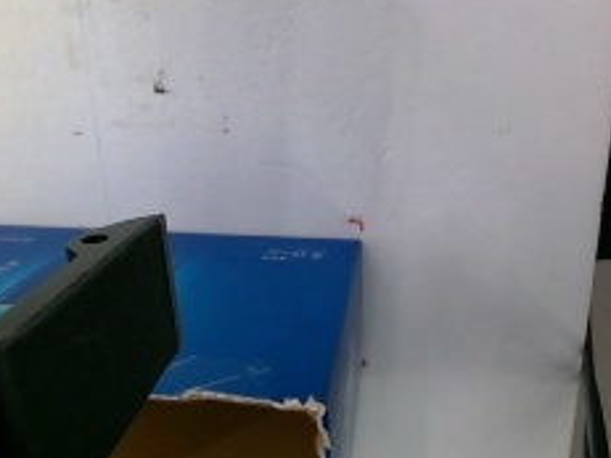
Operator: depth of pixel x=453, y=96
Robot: ~0.314 m
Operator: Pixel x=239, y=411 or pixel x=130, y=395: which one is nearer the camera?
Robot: Pixel x=130, y=395
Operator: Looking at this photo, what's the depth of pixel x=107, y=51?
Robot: ~0.338 m
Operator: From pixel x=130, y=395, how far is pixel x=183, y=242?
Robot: ~0.265 m
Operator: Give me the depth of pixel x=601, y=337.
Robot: ~1.043 m
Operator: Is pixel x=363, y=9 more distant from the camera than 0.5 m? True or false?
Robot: False
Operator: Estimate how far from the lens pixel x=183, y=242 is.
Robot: ~0.351 m
